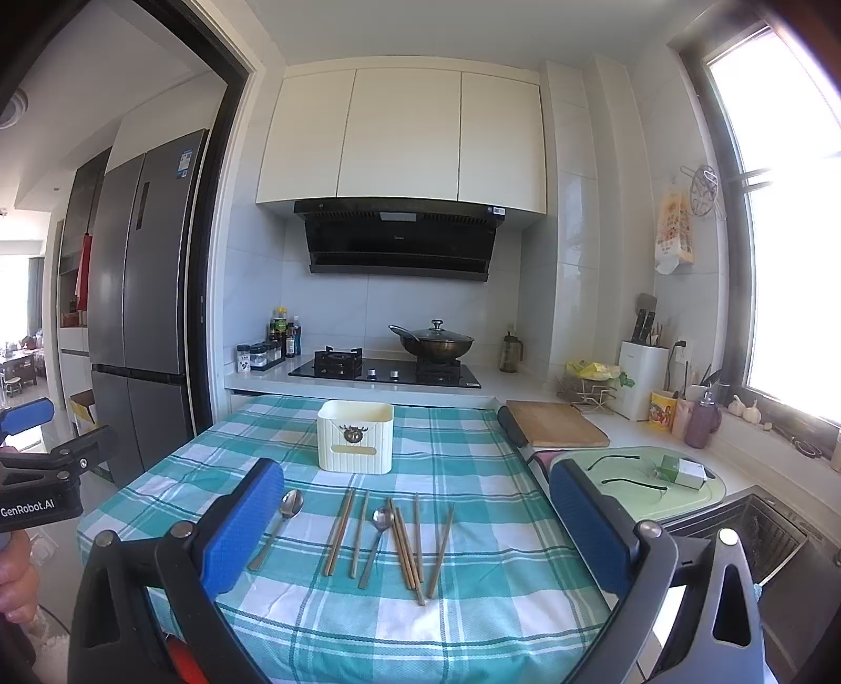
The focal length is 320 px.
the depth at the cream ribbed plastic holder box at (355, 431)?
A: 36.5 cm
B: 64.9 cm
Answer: B
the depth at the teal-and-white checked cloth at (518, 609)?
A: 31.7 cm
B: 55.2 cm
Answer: A
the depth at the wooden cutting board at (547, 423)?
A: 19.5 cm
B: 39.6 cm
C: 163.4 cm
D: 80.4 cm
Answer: D
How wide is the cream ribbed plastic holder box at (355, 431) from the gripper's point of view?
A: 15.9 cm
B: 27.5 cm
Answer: A
